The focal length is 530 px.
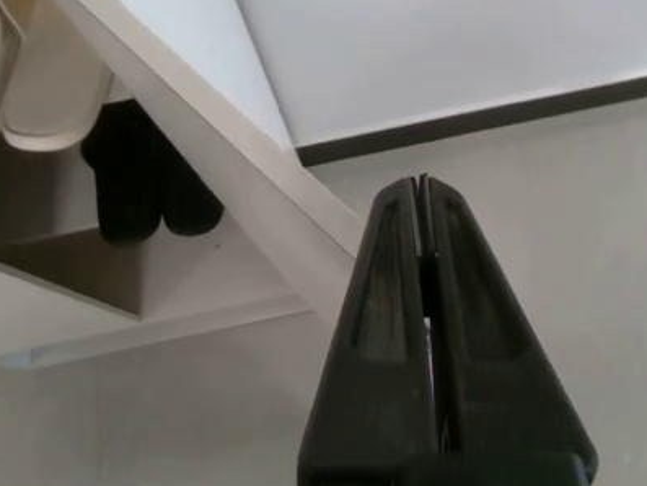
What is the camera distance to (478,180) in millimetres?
1056

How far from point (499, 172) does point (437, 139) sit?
0.473 ft

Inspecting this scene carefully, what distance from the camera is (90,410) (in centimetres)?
106.4

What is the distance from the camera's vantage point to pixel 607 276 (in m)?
0.976

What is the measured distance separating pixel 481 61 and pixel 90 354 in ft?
2.996

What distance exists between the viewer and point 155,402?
104.9 cm

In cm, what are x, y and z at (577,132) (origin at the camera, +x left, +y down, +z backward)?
(-52.5, -22.8, -104.4)

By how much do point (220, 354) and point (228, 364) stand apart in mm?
25

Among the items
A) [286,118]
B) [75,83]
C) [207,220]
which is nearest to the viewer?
[75,83]

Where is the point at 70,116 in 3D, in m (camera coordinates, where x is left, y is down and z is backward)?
(0.211, -0.107, -0.469)

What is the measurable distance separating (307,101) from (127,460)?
2.395 feet

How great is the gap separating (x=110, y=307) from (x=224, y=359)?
274 millimetres

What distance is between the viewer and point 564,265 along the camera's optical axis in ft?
3.261

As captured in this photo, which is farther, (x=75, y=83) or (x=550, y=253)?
(x=550, y=253)

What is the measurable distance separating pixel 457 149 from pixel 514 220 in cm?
18.8

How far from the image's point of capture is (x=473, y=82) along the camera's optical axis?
94.0cm

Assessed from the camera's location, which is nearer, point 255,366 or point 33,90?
point 33,90

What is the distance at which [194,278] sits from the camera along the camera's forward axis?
0.929 meters

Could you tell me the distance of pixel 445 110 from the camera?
1.021 metres

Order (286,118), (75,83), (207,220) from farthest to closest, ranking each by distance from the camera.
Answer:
(286,118), (207,220), (75,83)

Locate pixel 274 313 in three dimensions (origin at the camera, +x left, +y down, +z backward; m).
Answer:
(0.089, 0.133, -1.030)

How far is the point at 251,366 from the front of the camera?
1.038m

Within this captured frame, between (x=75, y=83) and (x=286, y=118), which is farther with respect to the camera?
(x=286, y=118)
